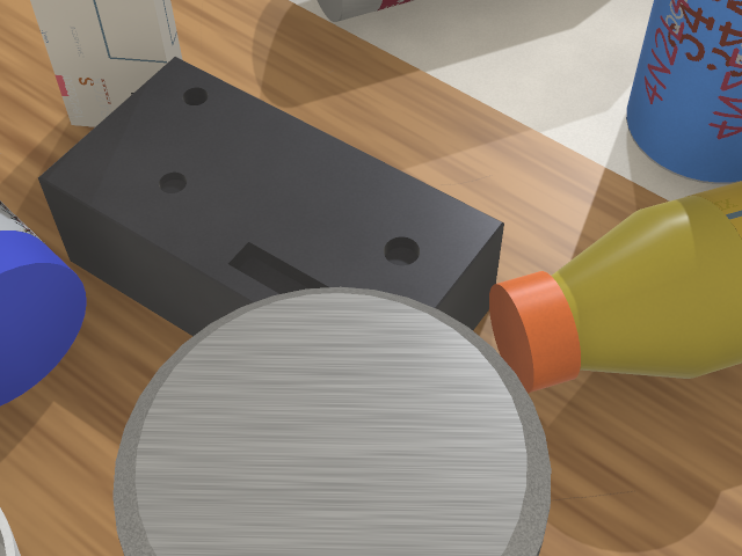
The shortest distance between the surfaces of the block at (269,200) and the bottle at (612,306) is 0.4 centimetres.
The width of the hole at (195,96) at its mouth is 0.7 centimetres.
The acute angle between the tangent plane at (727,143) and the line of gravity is 0°.
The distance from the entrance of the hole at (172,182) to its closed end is 0.3 centimetres.
